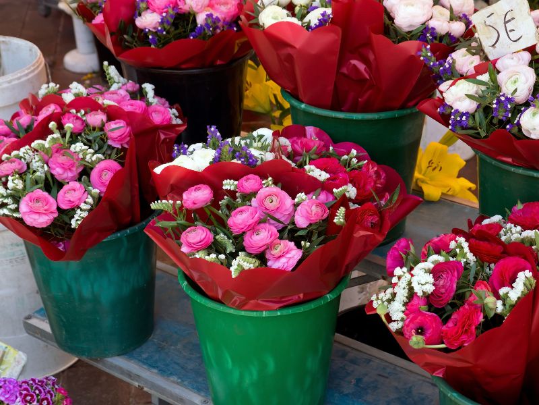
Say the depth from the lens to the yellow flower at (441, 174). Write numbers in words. seven feet
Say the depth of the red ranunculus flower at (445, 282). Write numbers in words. four feet
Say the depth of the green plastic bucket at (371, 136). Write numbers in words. five feet
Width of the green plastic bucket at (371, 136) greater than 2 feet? nope
